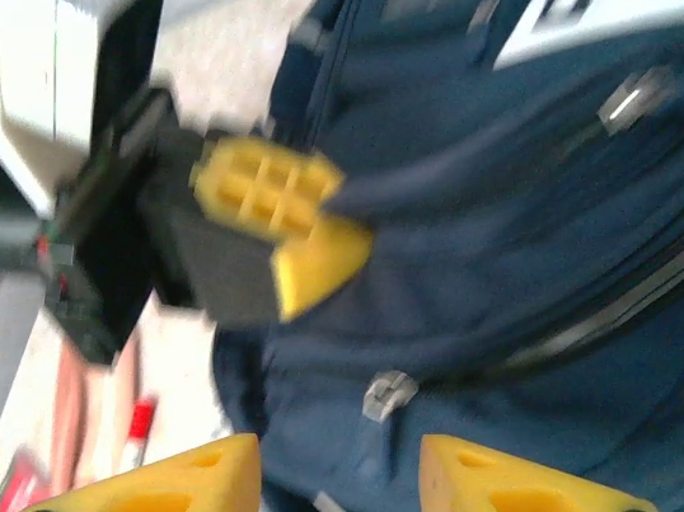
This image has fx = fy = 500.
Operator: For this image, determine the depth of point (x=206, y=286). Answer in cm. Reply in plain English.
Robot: The depth of point (x=206, y=286) is 17.3 centimetres.
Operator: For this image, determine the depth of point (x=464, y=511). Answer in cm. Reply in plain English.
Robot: The depth of point (x=464, y=511) is 6.4 centimetres.
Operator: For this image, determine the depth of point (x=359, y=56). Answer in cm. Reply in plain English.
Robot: The depth of point (x=359, y=56) is 33.4 centimetres.
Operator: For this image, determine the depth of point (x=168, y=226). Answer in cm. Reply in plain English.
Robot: The depth of point (x=168, y=226) is 15.9 centimetres.
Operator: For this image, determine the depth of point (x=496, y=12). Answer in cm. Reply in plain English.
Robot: The depth of point (x=496, y=12) is 27.8 centimetres.
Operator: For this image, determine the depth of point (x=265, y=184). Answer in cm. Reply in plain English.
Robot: The depth of point (x=265, y=184) is 17.4 centimetres.
